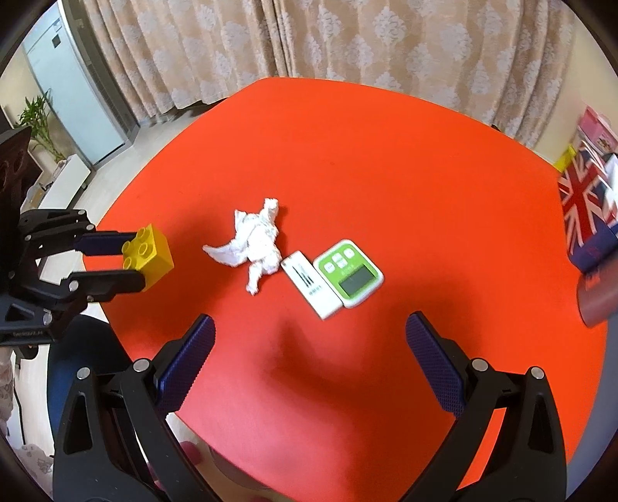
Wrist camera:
Operator: Using a camera-centered coordinate system with x right, y down, z forward, where is the green timer, in cm?
Robot: 3.2, 1.7, 18.2
